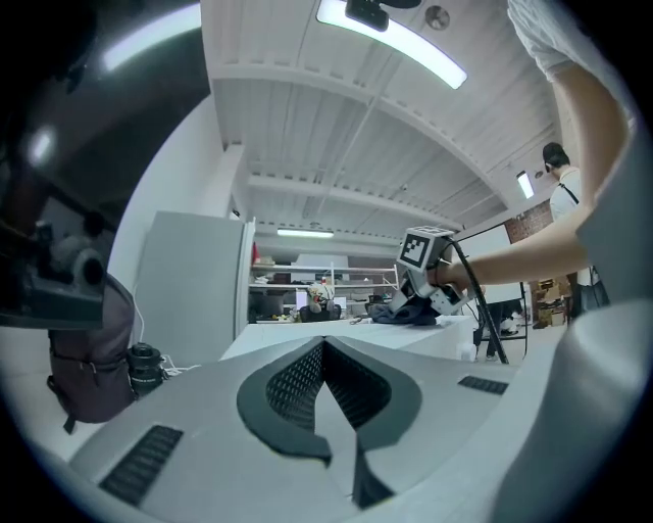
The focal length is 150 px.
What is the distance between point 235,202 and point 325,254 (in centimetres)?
311.4

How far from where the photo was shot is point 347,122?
4.592 ft

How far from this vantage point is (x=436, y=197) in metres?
2.702

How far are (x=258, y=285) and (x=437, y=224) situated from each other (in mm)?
4679

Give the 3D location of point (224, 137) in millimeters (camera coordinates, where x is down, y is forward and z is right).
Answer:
(-1474, 1372, -1195)

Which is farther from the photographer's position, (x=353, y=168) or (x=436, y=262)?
(x=353, y=168)

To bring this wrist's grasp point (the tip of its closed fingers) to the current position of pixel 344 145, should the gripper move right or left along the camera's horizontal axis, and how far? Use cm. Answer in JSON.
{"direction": "right", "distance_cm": 25.4}

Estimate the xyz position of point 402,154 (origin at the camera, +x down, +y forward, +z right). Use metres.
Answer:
(-1.497, 1.811, 1.127)

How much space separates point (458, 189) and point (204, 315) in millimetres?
4104

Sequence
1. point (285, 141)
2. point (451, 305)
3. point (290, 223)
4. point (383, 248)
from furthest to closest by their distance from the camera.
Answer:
point (383, 248)
point (290, 223)
point (285, 141)
point (451, 305)

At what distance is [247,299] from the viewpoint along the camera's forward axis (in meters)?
0.669

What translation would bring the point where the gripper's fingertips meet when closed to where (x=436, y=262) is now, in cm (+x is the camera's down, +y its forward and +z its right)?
(-4.8, 12.2, 18.7)

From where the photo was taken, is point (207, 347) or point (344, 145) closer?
point (207, 347)

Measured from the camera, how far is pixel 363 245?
4539mm

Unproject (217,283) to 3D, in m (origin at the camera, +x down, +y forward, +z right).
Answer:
(0.114, 0.626, -0.492)

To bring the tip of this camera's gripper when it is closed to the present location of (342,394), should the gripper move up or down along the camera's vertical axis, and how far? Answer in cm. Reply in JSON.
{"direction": "down", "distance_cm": 3.4}

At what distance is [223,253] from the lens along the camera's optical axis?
66.9cm

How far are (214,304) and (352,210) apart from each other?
10.220 ft

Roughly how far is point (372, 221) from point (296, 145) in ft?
8.490

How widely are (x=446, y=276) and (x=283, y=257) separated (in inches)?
175.09

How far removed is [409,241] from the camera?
0.853 feet

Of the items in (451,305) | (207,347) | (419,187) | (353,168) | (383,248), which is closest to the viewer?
(451,305)

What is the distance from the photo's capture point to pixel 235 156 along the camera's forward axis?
1.442 m

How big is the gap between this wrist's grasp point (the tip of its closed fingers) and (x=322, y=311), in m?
1.734

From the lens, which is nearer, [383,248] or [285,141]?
[285,141]

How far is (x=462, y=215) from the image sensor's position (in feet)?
10.618

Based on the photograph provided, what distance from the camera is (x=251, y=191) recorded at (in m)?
2.416
